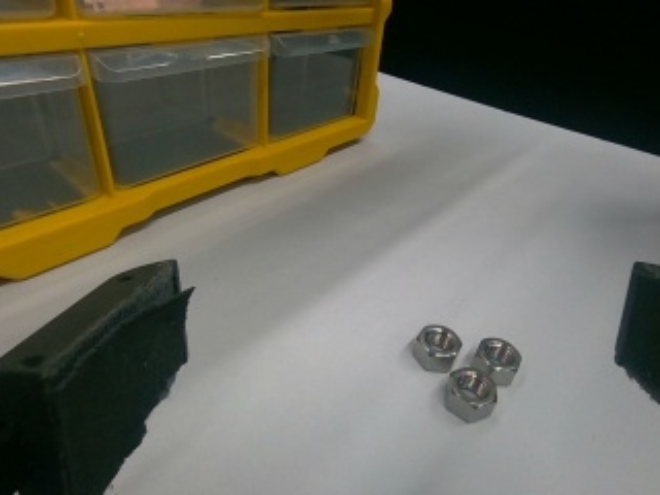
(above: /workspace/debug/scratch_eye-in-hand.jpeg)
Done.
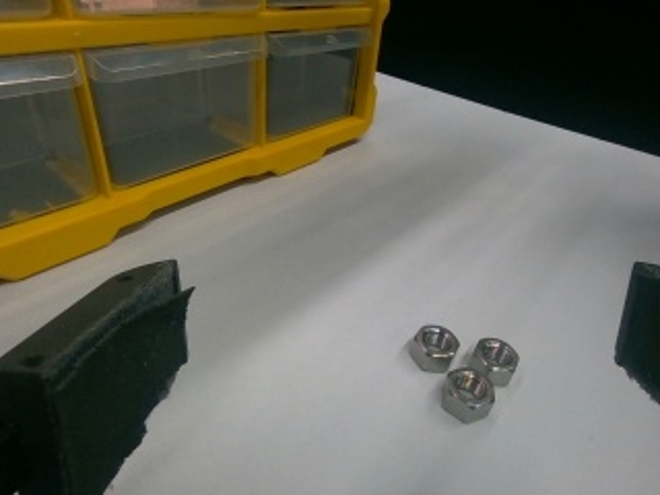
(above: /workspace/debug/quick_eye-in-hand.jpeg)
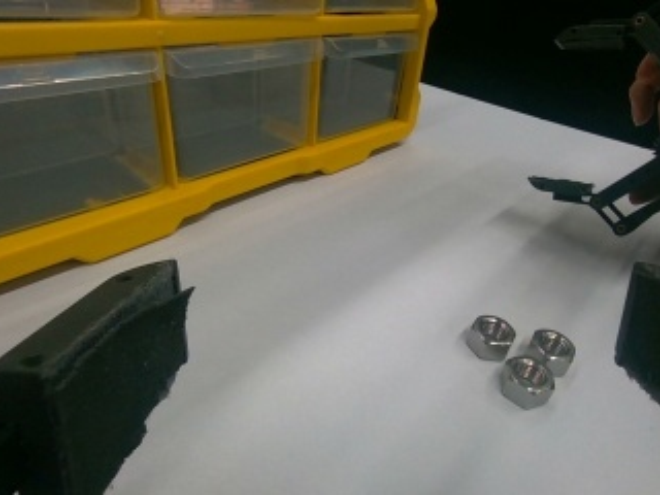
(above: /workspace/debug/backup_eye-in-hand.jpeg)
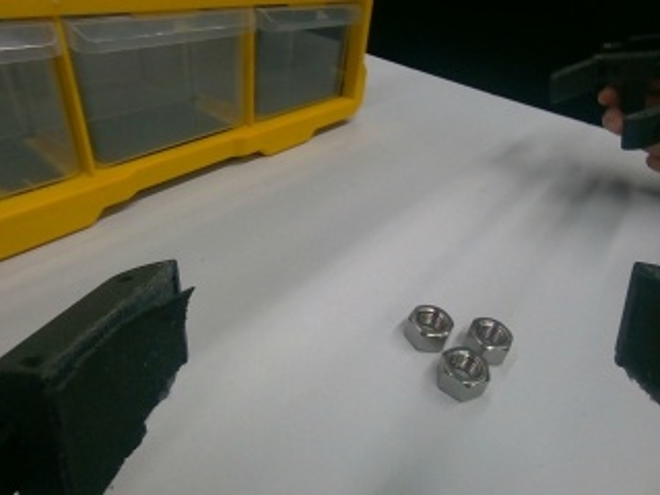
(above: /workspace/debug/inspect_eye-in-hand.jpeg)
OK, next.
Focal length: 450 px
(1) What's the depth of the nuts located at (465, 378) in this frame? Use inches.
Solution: 7.6 inches
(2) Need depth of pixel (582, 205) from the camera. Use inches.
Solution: 14.2 inches
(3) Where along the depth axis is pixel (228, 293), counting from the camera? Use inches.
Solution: 9.3 inches
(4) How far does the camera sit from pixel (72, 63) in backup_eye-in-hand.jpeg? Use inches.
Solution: 8.3 inches
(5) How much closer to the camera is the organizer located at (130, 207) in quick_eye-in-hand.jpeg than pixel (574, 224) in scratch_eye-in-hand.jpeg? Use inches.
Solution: 3.1 inches
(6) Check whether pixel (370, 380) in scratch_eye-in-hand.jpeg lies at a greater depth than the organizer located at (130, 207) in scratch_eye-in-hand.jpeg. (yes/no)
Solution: no
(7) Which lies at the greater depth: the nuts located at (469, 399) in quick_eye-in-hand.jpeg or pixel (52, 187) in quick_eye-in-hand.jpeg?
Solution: pixel (52, 187) in quick_eye-in-hand.jpeg
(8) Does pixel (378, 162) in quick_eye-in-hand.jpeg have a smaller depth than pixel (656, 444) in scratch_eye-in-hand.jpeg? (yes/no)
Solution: no
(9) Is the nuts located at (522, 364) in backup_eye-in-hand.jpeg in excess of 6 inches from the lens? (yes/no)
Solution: yes
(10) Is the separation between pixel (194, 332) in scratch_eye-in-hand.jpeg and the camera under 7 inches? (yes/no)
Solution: no
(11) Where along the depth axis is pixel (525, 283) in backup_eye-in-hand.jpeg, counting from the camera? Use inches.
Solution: 10.9 inches
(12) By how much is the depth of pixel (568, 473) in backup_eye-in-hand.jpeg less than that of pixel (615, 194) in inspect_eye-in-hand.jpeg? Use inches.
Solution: 8.2 inches
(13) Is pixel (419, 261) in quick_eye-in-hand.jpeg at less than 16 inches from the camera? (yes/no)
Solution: yes
